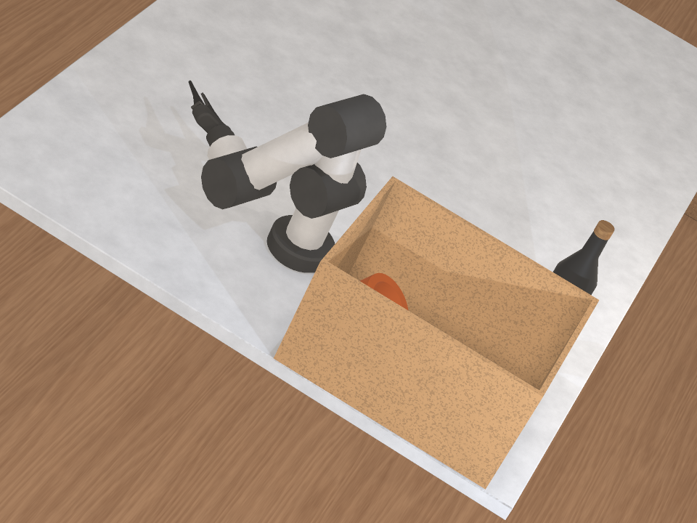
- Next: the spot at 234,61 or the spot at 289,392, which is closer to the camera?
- the spot at 234,61
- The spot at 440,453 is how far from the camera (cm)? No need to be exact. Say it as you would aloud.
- three hundred two centimetres
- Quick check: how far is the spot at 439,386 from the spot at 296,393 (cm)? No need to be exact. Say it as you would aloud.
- one hundred forty-five centimetres
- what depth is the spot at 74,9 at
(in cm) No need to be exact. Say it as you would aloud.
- five hundred seventeen centimetres
